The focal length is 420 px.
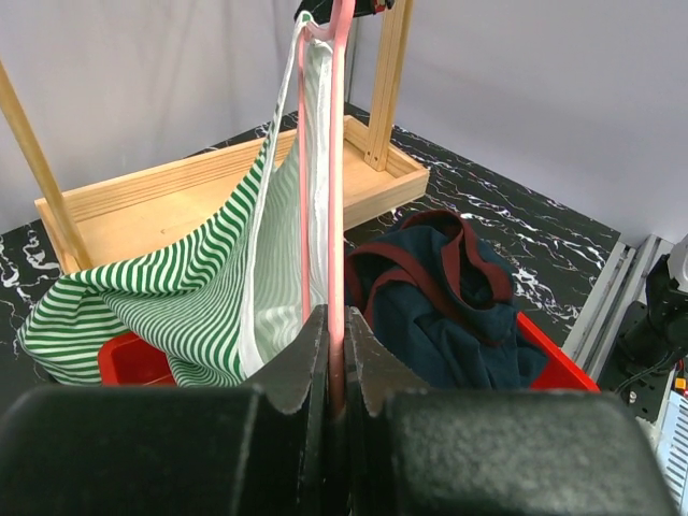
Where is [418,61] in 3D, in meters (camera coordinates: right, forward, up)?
(0.154, 0.879, 0.422)

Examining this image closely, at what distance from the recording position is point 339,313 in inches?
4.70

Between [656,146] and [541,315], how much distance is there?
0.37 meters

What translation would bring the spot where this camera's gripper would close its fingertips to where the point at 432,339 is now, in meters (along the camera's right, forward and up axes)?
(0.084, 0.248, -0.054)

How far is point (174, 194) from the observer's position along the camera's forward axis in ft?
2.29

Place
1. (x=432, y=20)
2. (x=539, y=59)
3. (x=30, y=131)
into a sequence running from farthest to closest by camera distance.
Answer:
(x=432, y=20)
(x=539, y=59)
(x=30, y=131)

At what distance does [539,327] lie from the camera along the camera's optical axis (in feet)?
1.93

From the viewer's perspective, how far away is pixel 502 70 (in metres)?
0.78

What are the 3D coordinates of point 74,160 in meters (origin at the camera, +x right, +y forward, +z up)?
(-0.411, 0.629, 0.153)

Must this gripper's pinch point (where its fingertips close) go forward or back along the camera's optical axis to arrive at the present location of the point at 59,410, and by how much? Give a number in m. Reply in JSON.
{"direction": "back", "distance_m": 0.116}

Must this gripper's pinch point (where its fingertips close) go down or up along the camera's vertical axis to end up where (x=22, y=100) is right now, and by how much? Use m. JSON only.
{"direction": "up", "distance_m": 0.228}

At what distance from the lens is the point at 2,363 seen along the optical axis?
0.47m

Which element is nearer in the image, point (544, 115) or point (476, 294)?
point (476, 294)

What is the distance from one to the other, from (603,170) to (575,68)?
188 mm

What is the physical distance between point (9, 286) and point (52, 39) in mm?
322

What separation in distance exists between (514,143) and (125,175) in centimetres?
71.1

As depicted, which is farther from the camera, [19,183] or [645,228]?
[645,228]

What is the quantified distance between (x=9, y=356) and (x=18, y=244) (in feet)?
0.64

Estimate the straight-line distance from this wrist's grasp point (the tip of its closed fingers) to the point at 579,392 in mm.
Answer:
117

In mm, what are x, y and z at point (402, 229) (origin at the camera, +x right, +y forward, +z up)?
(61, 453, 35)

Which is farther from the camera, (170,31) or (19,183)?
(170,31)

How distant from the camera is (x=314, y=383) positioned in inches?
3.22

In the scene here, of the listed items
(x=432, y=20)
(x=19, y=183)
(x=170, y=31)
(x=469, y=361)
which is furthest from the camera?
(x=432, y=20)

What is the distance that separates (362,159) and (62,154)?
0.50m

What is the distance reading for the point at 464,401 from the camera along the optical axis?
3.4cm

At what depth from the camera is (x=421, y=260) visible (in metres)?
0.43

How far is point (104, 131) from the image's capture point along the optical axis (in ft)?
2.11
